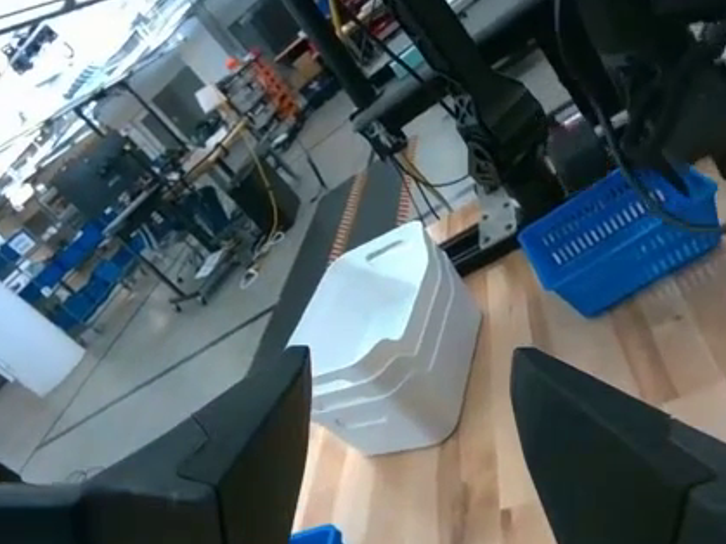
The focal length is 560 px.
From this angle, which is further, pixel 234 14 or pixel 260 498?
pixel 234 14

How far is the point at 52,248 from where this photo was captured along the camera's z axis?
488.7 centimetres

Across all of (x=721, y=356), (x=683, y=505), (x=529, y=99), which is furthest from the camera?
(x=529, y=99)

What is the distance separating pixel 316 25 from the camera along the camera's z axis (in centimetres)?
98.3

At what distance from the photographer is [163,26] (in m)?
4.677

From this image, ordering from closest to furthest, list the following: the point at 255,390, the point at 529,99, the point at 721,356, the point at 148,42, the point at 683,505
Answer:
the point at 683,505, the point at 255,390, the point at 721,356, the point at 529,99, the point at 148,42

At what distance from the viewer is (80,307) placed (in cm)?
506.3

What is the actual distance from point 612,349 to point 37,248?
533.8 cm

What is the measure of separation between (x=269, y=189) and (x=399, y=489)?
412.6 centimetres

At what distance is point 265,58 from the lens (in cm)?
474.2

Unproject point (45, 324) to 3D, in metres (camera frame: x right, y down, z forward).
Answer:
(-2.797, 0.465, 4.918)

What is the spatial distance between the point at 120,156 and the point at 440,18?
14.057ft

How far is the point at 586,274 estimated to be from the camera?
1.559 ft

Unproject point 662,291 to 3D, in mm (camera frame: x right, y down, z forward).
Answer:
(252, 17, 471)

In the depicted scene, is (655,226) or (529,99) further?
(529,99)

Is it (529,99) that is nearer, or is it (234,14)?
(529,99)

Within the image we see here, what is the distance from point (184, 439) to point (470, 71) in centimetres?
56.7

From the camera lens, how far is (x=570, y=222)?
1.871 feet

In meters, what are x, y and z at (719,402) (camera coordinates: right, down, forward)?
(0.236, 0.087, 0.369)

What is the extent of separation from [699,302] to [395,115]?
2.398 ft

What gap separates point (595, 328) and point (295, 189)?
4.216 meters

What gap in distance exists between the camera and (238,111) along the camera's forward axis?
4.657 metres

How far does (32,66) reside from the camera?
14.926 ft
